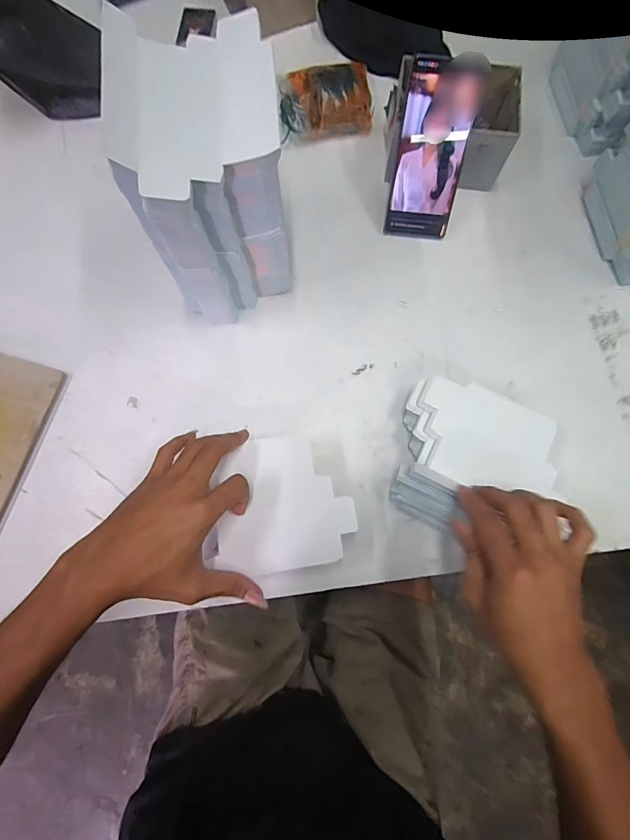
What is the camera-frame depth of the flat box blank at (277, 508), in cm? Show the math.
Edges: (210, 531), (356, 531)
Physical size across the line of sight: about 13.9 cm
Apparent size = 356 - 210 = 146 px
Focal length: about 390 px
Depth = focal length * physical size / apparent size = 390 * 13.9 / 146 = 37.1 cm
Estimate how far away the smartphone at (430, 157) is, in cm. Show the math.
Edges: (456, 56), (410, 237)
Physical size across the line of sight: about 21.0 cm
Apparent size = sqrt((456 - 410)^2 + (237 - 56)^2) = 187 px
Depth = focal length * physical size / apparent size = 390 * 21.0 / 187 = 43.8 cm
